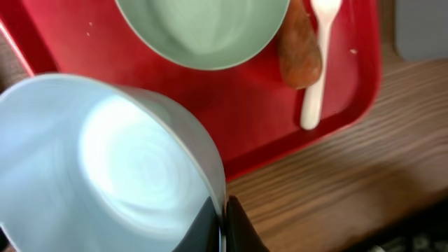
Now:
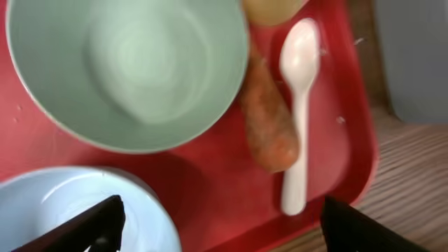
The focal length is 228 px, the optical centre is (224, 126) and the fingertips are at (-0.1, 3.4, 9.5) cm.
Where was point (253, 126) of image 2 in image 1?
[286, 48]
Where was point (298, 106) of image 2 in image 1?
[322, 36]
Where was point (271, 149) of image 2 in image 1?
[299, 67]
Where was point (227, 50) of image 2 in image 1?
out of view
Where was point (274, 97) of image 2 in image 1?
[305, 24]
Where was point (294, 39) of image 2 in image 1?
out of view
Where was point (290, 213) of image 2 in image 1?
[306, 127]
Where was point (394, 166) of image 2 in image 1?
[390, 95]
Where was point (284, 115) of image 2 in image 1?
[312, 39]
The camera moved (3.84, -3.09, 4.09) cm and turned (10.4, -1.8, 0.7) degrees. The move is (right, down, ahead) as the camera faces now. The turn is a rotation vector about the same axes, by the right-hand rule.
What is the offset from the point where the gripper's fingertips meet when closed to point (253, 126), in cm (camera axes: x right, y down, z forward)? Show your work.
In image 1: (286, 48)
Lens distortion: small
Without the rotation = (286, 48) rotated by (-10.4, 1.8, -0.7) degrees = (290, 91)
Shift in x = 290 − 253 = 37 px
Pixels from centre = 290 − 224 = 66 px
Depth = (focal length × move right − pixels from centre × move ahead) / shift = (228 × 3.84 − 66 × 4.09) / 37 = (875.52 − 269.94) / 37 = 605.58 / 37 = 16.4 cm
Right of the camera = (x − centre x) × depth / focal length = (253 − 224) × 16.4 / 228 = 2.1 cm
Down from the camera = (y − centre y) × depth / focal length = (126 − 126) × 16.4 / 228 = 0.0 cm
From the fingertips = (right, down, depth) − fingertips = (2.1, 0.0, 16.4) − (-0.1, 3.4, 9.5) = (2.2, -3.4, 6.9) cm
If I closed now, would that point be between the fingertips? no
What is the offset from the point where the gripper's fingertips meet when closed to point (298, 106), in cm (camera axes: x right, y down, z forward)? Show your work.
In image 1: (322, 36)
Lens distortion: small
Without the rotation = (322, 36) rotated by (-10.4, 1.8, -0.7) degrees = (324, 79)
Shift in y = 79 − 106 = -27 px
Pixels from centre = 79 − 126 = -47 px
Depth = (focal length × move down − pixels from centre × move ahead) / shift = (228 × (-3.09) − (-47) × 4.09) / (-27) = (-704.52 − (-192.23)) / (-27) = -512.29 / (-27) = 19.0 cm
Right of the camera = (x − centre x) × depth / focal length = (298 − 224) × 19.0 / 228 = 6.2 cm
Down from the camera = (y − centre y) × depth / focal length = (106 − 126) × 19.0 / 228 = -1.7 cm
From the fingertips = (right, down, depth) − fingertips = (6.2, -1.7, 19.0) − (-0.1, 3.4, 9.5) = (6.3, -5.1, 9.5) cm
If I closed now, would that point be between the fingertips? no
